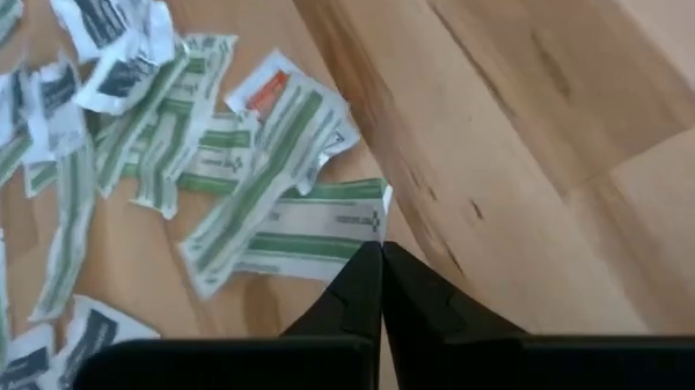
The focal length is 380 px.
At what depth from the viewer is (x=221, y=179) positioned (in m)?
0.15

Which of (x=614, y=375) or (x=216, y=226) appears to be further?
(x=216, y=226)

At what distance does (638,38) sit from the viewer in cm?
10.7

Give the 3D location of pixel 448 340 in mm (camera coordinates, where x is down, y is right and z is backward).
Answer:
(22, 15, -56)

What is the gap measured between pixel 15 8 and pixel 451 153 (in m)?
0.30

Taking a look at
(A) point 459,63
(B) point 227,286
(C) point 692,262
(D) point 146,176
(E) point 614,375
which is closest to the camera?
(E) point 614,375

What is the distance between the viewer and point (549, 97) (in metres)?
0.11

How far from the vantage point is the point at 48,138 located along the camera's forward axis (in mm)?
203

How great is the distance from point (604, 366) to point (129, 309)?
0.592 ft

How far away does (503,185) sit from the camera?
11.5 cm

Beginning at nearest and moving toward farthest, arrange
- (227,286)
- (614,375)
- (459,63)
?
(614,375)
(459,63)
(227,286)

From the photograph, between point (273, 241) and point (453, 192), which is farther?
point (273, 241)

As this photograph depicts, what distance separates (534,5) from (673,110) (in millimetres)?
51

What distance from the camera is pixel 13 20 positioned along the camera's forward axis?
0.24 meters

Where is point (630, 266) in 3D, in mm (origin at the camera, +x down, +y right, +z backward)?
(19, 76, -100)

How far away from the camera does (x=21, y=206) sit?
0.682 ft

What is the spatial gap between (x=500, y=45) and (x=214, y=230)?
0.13m

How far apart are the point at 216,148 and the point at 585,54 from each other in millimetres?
137

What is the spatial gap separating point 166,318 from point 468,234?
127 millimetres

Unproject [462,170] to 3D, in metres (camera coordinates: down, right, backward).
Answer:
(-0.008, 0.037, -0.120)

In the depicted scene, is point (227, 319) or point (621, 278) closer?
point (621, 278)

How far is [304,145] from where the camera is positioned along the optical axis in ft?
0.47

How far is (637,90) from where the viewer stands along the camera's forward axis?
10.5cm
